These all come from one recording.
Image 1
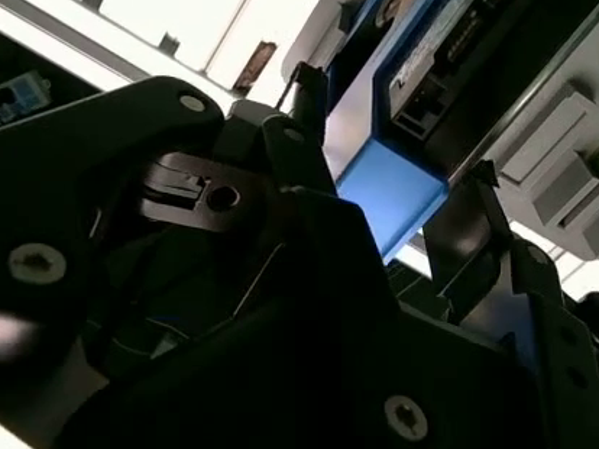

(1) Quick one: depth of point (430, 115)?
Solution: 11.9 cm
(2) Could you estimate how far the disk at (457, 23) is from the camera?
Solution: 11.1 cm
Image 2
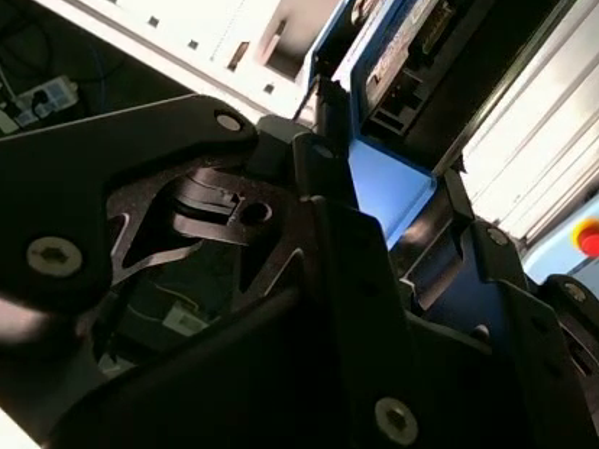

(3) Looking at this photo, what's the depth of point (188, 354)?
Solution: 7.1 cm
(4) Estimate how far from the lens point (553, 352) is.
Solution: 9.2 cm
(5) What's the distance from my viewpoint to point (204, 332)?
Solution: 7.6 cm
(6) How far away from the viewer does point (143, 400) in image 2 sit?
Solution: 6.4 cm
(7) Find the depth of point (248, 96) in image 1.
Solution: 28.8 cm
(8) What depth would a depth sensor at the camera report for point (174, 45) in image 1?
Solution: 27.7 cm
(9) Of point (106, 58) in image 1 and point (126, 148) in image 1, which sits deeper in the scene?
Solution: point (106, 58) in image 1
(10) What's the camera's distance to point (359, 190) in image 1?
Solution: 12.7 cm
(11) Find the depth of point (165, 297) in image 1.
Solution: 149.6 cm
